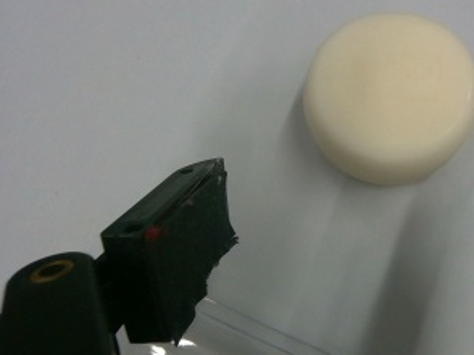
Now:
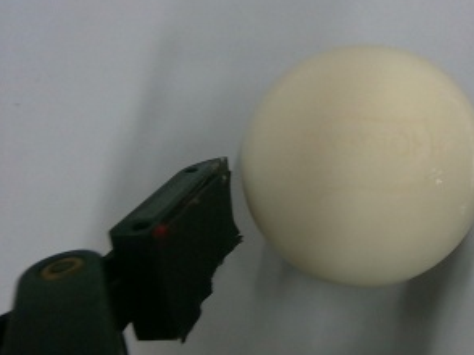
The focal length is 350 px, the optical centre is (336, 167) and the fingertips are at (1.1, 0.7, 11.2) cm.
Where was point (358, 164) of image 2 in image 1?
[387, 81]
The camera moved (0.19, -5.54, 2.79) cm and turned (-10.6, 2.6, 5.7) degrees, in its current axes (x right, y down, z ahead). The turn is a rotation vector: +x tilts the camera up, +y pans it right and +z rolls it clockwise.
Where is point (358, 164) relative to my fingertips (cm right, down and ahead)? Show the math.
Same point in image 1: (387, 81)
Lens distortion: small
Corrected for the turn = (387, 81) rotated by (10.6, -2.6, -5.7) degrees = (361, 5)
Shift in y = 5 - 164 = -159 px
Pixels from centre = 5 - 167 = -162 px
Depth = (focal length * move down - pixels from centre * move ahead) / shift = (350 * (-5.54) - (-162) * 2.79) / (-159) = (-1939 - (-451.98)) / (-159) = -1487.02 / (-159) = 9.4 cm
Right of the camera = (x - centre x) * depth / focal length = (358 - 336) * 9.4 / 350 = 0.6 cm
Down from the camera = (y - centre y) * depth / focal length = (164 - 167) * 9.4 / 350 = -0.1 cm
From the fingertips = (right, down, depth) - fingertips = (0.6, -0.1, 9.4) - (1.1, 0.7, 11.2) = (-0.5, -0.8, -1.8) cm
Between the fingers? maybe
